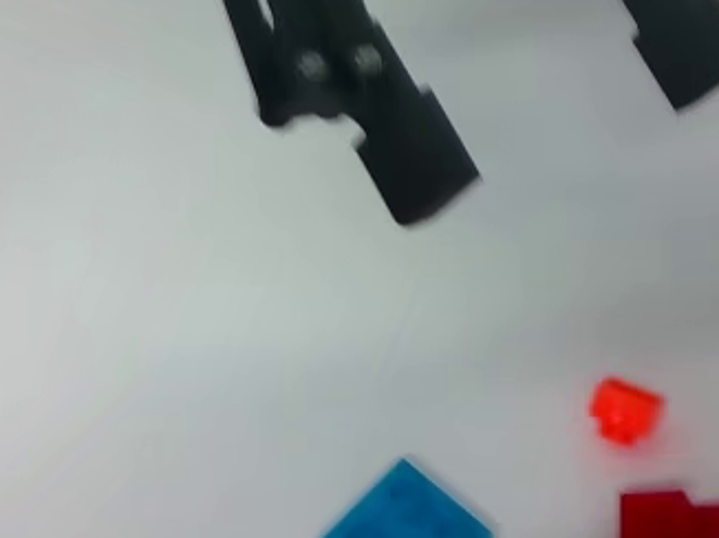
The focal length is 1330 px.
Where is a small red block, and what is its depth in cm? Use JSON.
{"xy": [625, 409], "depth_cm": 34.2}
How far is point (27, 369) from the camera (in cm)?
39.0
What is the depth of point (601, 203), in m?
0.394
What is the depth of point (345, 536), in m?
0.333
